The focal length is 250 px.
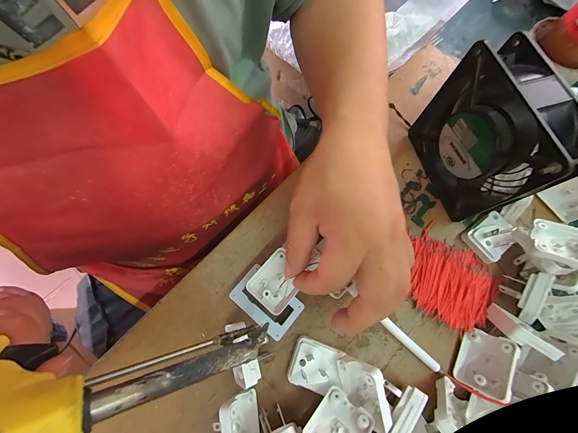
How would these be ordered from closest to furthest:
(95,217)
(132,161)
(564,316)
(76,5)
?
(76,5) < (132,161) < (95,217) < (564,316)

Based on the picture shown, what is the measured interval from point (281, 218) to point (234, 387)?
6.39 inches

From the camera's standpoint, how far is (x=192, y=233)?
11.03 inches

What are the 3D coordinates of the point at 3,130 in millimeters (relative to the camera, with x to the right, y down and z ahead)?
(-177, -53, 157)

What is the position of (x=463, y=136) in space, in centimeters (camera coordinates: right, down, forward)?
(15.9, -7.3, 23.1)

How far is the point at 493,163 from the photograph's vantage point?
0.684 feet

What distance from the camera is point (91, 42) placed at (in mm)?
117

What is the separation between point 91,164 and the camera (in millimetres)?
183

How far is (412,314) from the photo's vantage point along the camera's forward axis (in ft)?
0.803

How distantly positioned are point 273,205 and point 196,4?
0.575 feet

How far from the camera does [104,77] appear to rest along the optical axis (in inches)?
5.37

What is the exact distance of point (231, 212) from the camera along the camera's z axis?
0.993 feet

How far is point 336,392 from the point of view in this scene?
0.206m

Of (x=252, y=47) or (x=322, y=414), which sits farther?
(x=252, y=47)

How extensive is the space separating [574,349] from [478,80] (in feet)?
0.779

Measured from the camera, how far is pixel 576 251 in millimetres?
222

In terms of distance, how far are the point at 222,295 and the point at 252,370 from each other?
76 mm

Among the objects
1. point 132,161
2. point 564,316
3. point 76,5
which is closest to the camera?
point 76,5

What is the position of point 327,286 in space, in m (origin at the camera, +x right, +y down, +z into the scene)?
(0.026, 0.047, 0.170)

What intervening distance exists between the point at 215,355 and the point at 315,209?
0.108 meters

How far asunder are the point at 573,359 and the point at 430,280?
0.120 m

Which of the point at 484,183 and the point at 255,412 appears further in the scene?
the point at 484,183

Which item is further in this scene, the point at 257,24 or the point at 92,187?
the point at 257,24
